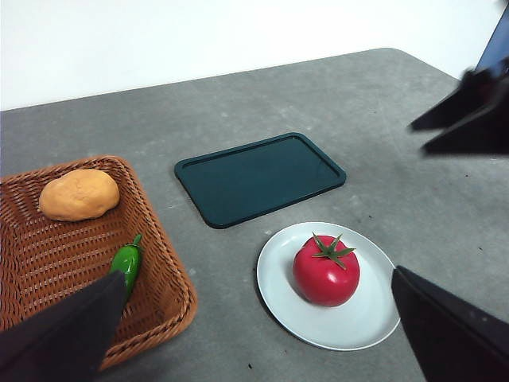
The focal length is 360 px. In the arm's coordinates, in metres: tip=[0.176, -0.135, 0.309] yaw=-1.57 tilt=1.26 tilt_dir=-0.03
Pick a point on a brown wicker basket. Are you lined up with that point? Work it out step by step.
Brown wicker basket: at (171, 274)
Where the gripper would land if lowered vertically: below the picture
Error right in the picture ~ -0.080 m
Error up in the picture ~ 0.172 m
Picture right, in the arm's axes = (cos(yaw), sin(yaw)) = (cos(-1.57), sin(-1.57)) = (0.001, -1.000)
Picture up, in the arm's axes = (-sin(yaw), cos(yaw)) = (1.000, 0.001)
Move = error right * picture right + error up * picture up = -0.080 * (0.001, -1.000) + 0.172 * (1.000, 0.001) = (0.172, 0.080) m
Target = tip + move = (0.176, -0.135) + (0.172, 0.080) = (0.348, -0.055) m
Length of the move = sqrt(0.172**2 + 0.080**2) = 0.190 m
Lined up (within 0.02 m)? 0.190 >= 0.02, so no
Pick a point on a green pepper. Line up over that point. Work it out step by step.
Green pepper: at (126, 261)
Where the gripper would land if lowered vertically: below the picture
Error right in the picture ~ -0.137 m
Error up in the picture ~ 0.197 m
Picture right, in the arm's axes = (cos(yaw), sin(yaw)) = (cos(-1.57), sin(-1.57)) = (0.001, -1.000)
Picture up, in the arm's axes = (-sin(yaw), cos(yaw)) = (1.000, 0.001)
Move = error right * picture right + error up * picture up = -0.137 * (0.001, -1.000) + 0.197 * (1.000, 0.001) = (0.197, 0.137) m
Target = tip + move = (0.176, -0.135) + (0.197, 0.137) = (0.373, 0.002) m
Length of the move = sqrt(0.197**2 + 0.137**2) = 0.240 m
Lined up before moving (within 0.02 m)? 0.240 >= 0.02, so no
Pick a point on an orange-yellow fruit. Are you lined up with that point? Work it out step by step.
Orange-yellow fruit: at (78, 195)
Where the gripper would land if lowered vertically: below the picture
Error right in the picture ~ -0.211 m
Error up in the picture ~ 0.272 m
Picture right, in the arm's axes = (cos(yaw), sin(yaw)) = (cos(-1.57), sin(-1.57)) = (0.001, -1.000)
Picture up, in the arm's axes = (-sin(yaw), cos(yaw)) = (1.000, 0.001)
Move = error right * picture right + error up * picture up = -0.211 * (0.001, -1.000) + 0.272 * (1.000, 0.001) = (0.272, 0.211) m
Target = tip + move = (0.176, -0.135) + (0.272, 0.211) = (0.448, 0.076) m
Length of the move = sqrt(0.272**2 + 0.211**2) = 0.344 m
Lined up (within 0.02 m)? 0.344 >= 0.02, so no
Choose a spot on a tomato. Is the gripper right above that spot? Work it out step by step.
Tomato: at (326, 271)
Where the gripper would land if lowered vertically: below the picture
Error right in the picture ~ 0.092 m
Error up in the picture ~ 0.187 m
Picture right, in the arm's axes = (cos(yaw), sin(yaw)) = (cos(-1.57), sin(-1.57)) = (0.001, -1.000)
Picture up, in the arm's axes = (-sin(yaw), cos(yaw)) = (1.000, 0.001)
Move = error right * picture right + error up * picture up = 0.092 * (0.001, -1.000) + 0.187 * (1.000, 0.001) = (0.187, -0.092) m
Target = tip + move = (0.176, -0.135) + (0.187, -0.092) = (0.363, -0.227) m
Length of the move = sqrt(0.187**2 + (-0.092)**2) = 0.208 m
Lined up (within 0.02 m)? 0.208 >= 0.02, so no
